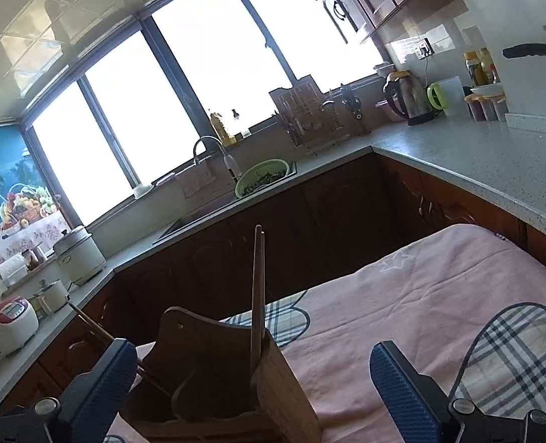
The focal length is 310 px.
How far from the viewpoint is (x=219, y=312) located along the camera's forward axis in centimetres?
154.8

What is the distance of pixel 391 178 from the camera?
3.827 feet

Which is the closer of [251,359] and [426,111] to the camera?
[251,359]

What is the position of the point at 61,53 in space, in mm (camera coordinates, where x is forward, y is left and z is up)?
(1608, 1477, 1283)

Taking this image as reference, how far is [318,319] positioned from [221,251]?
1042 millimetres

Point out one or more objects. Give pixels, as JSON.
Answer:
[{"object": "wooden holder", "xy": [240, 413]}]

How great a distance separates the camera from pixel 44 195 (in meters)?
1.98

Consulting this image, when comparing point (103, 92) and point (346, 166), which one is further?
point (103, 92)

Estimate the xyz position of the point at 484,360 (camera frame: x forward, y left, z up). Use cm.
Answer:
(23.6, -21.9, -13.2)

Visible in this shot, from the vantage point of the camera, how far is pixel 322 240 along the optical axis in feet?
4.58

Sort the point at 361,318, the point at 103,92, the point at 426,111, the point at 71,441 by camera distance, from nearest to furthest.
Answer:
the point at 71,441, the point at 361,318, the point at 426,111, the point at 103,92

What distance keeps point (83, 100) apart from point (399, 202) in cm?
228.0

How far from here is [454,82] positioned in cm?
95.6

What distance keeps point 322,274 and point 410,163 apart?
29.87 inches

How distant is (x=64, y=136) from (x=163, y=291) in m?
1.64

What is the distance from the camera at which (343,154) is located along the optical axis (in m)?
1.31

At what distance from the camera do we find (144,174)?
2135 millimetres

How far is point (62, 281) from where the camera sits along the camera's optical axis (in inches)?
66.06
